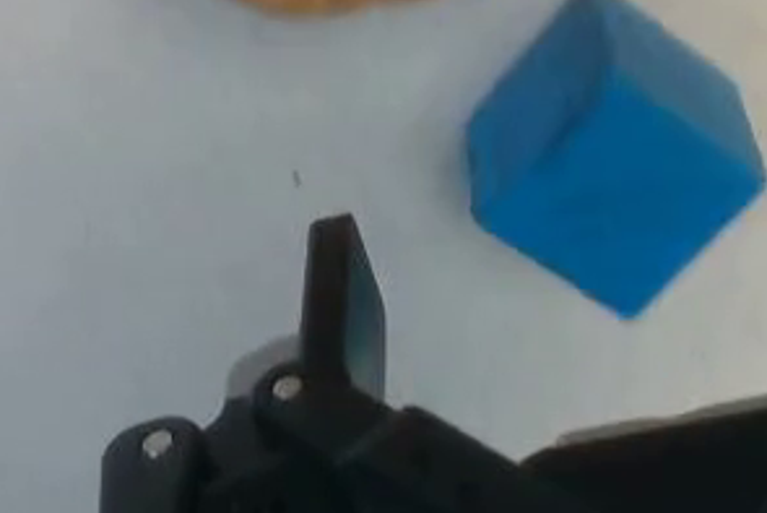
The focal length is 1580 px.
The breadth of the blue block is about six centimetres.
